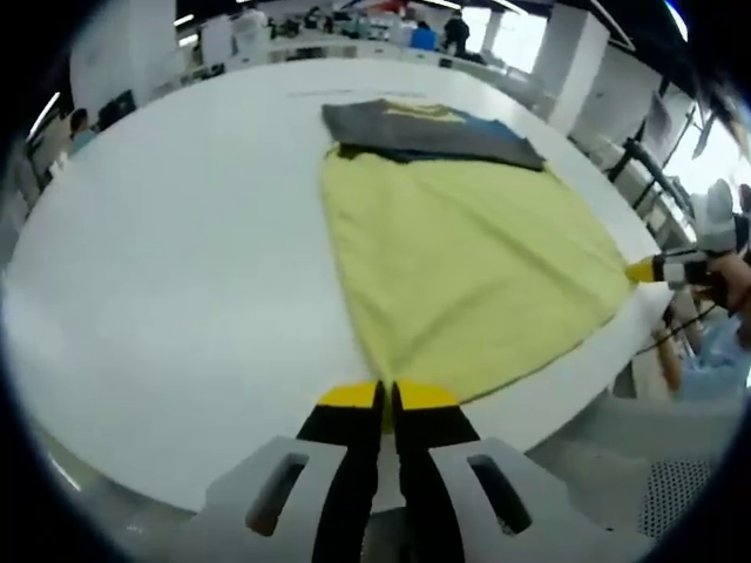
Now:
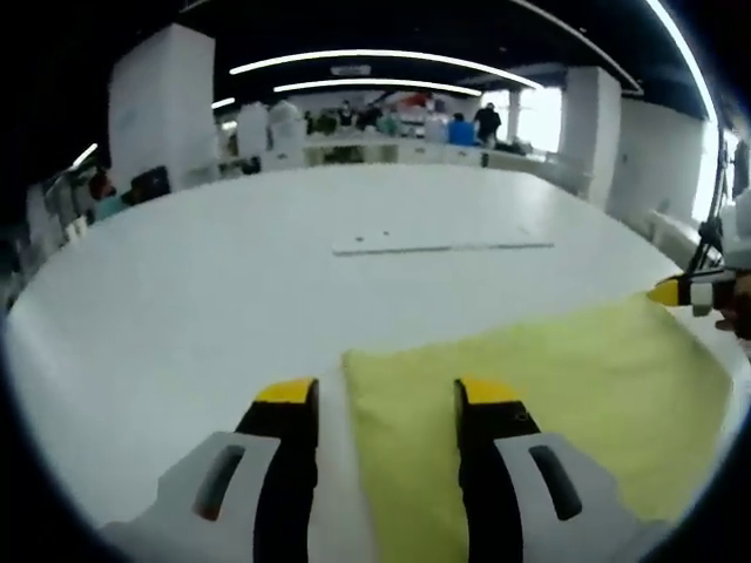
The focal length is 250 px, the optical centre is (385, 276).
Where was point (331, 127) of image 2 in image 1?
[295, 30]
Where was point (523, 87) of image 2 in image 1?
[507, 10]
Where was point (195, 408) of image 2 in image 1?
[216, 139]
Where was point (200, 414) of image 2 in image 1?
[219, 139]
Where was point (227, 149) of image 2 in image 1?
[191, 60]
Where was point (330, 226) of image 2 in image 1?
[284, 87]
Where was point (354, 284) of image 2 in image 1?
[293, 101]
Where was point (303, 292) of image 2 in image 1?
[268, 106]
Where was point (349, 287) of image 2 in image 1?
[290, 102]
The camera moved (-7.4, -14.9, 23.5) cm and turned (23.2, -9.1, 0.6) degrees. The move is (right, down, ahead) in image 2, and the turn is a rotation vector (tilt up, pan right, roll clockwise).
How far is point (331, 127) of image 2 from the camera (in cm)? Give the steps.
Same point in image 1: (295, 30)
Lens distortion: too large to triangulate
Depth by eye ≈ 471.9 cm
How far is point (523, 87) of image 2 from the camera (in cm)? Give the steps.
Same point in image 1: (507, 10)
Lens distortion: too large to triangulate
Depth by eye ≈ 400.5 cm
